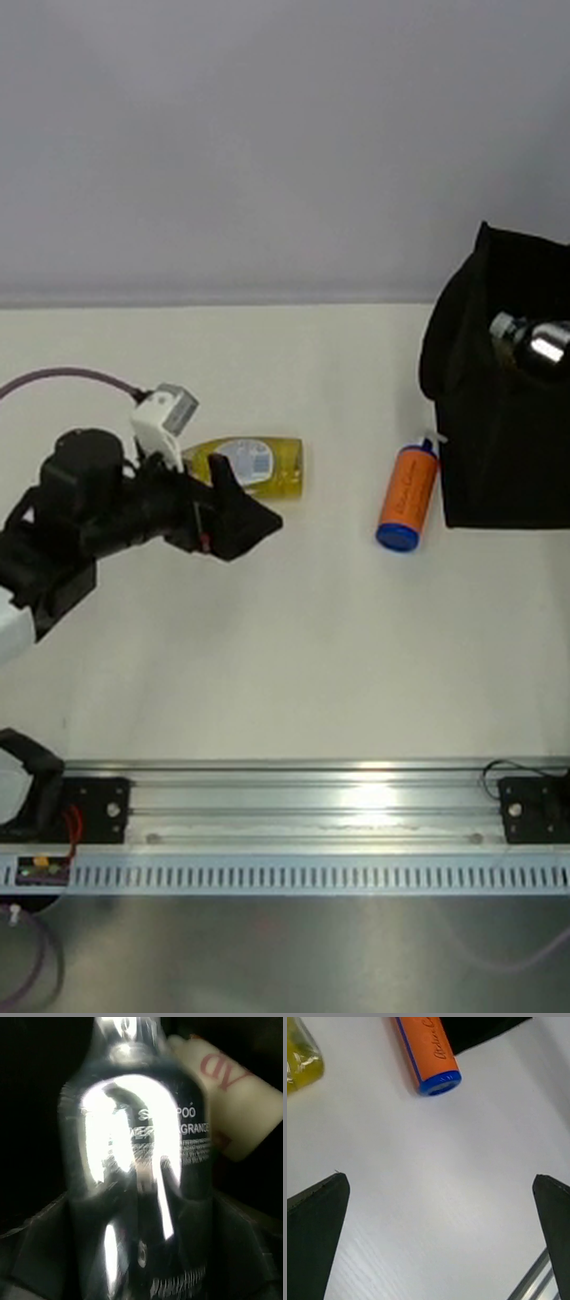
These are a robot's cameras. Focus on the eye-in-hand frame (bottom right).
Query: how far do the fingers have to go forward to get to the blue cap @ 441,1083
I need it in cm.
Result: Approximately 21.8 centimeters
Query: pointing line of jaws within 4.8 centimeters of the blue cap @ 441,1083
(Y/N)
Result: N
